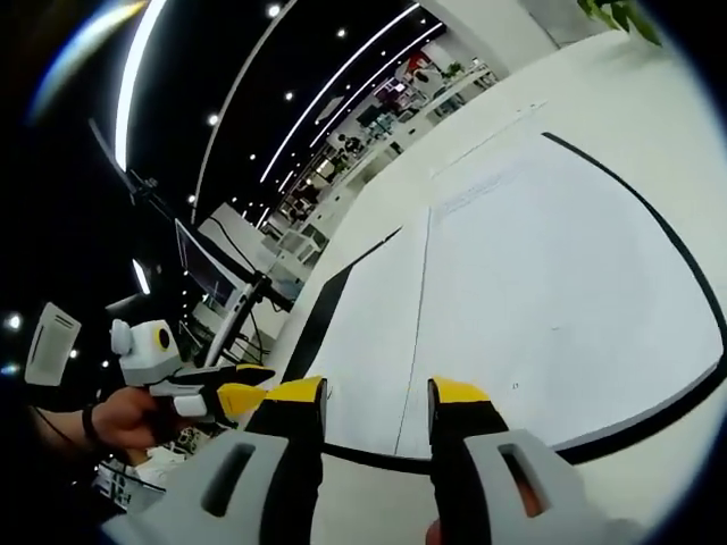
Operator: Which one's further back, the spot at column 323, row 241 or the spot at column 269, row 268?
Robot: The spot at column 269, row 268.
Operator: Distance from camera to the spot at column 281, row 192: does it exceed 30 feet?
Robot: No.
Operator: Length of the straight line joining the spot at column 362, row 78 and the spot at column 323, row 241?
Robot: 16.0 feet.
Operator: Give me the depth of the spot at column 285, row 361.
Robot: 1.3 feet.
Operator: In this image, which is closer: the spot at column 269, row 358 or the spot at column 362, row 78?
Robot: The spot at column 269, row 358.
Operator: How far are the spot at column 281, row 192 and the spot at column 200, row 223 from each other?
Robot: 6.6 feet.
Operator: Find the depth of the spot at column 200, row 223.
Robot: 13.0 feet.
